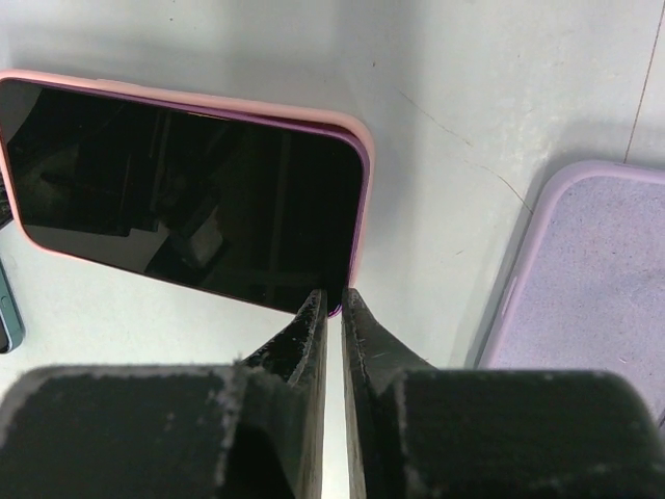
Determine the left-right offset of the lilac case @ (583,306) from the fingertips. Round it. Right 9 centimeters
Question for the scene: gripper goes 10 centimeters ahead in its facing direction — is the pink-cased phone @ (330,124) still beyond it? No
I'd like the distance from the camera to the lilac case @ (583,306). Round it. 15 centimeters
